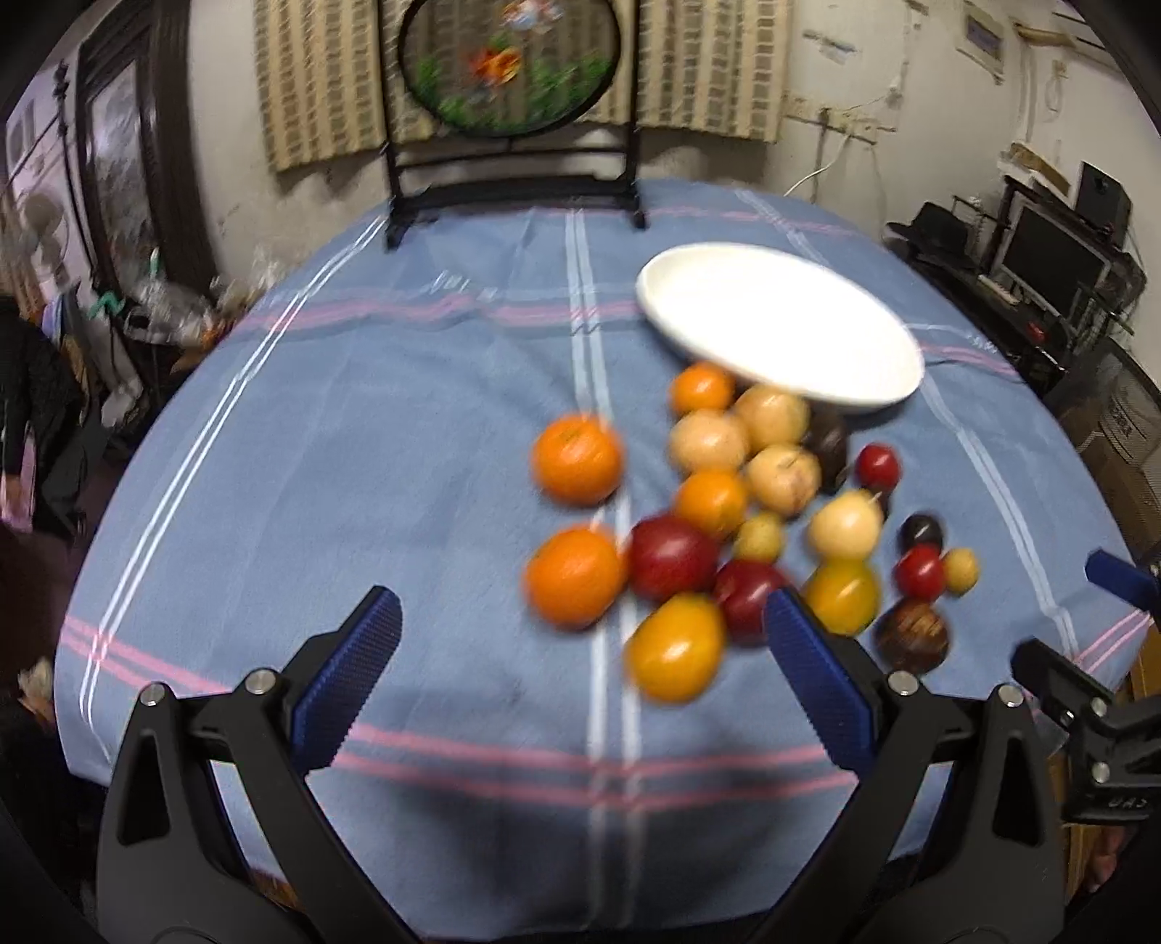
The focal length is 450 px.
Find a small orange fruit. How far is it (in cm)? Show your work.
Location: (578, 457)
Opposite edges: (531, 460), (622, 460)
Apparent span = 622 - 531 = 91 px
Actual span ≈ 4.5 cm
Distance = focal length * actual span / apparent span = 450 * 4.5 / 91 = 22.3 cm
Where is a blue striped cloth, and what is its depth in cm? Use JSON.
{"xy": [348, 447], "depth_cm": 25.8}
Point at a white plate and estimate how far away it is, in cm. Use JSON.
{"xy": [771, 316], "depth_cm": 36.9}
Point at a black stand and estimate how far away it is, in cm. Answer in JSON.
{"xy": [550, 188], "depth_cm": 54.7}
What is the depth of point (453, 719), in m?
0.151
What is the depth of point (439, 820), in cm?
11.7
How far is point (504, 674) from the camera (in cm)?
16.9
